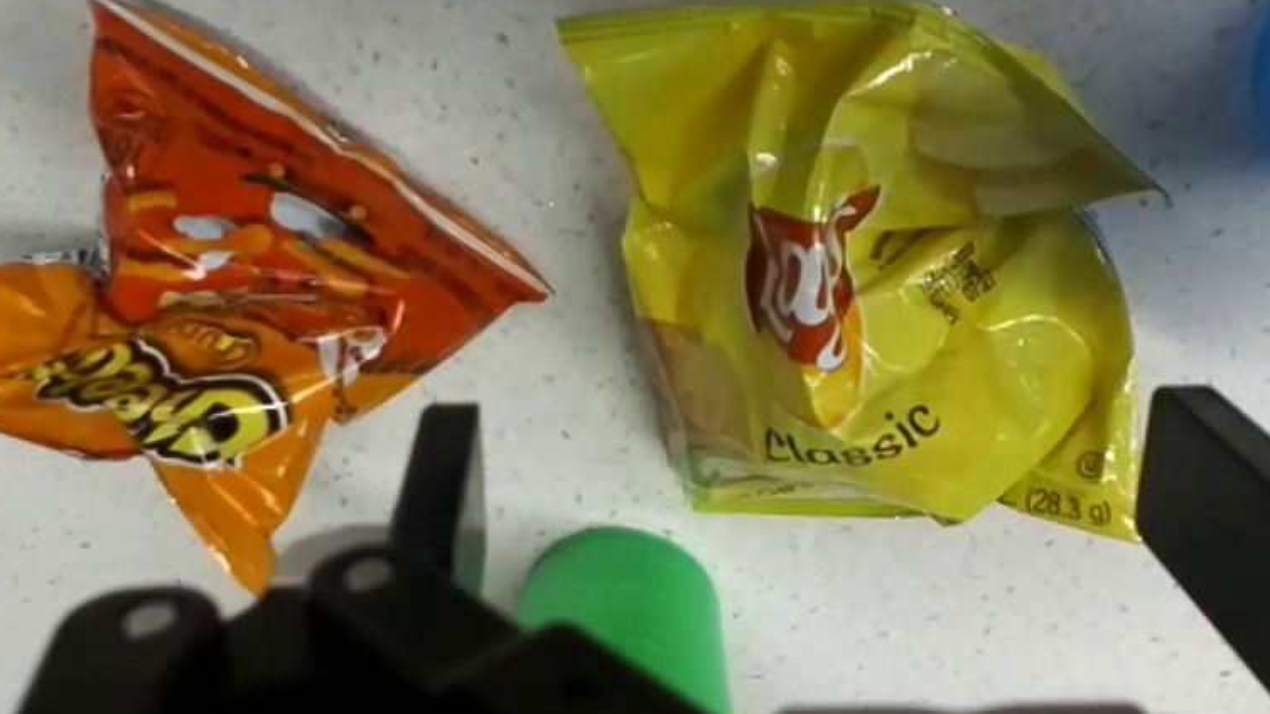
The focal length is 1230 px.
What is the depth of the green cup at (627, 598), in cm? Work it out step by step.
Actual span ~ 5.8 cm
Endpoints: (537, 556), (725, 645)
Span in the image = sqrt((725 - 537)**2 + (645 - 556)**2) = 208 px
Depth = focal length * actual span / span in the image = 1230 * 5.8 / 208 = 34.3 cm
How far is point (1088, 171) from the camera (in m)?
0.244
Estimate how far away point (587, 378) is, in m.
0.327
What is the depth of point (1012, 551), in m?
0.343
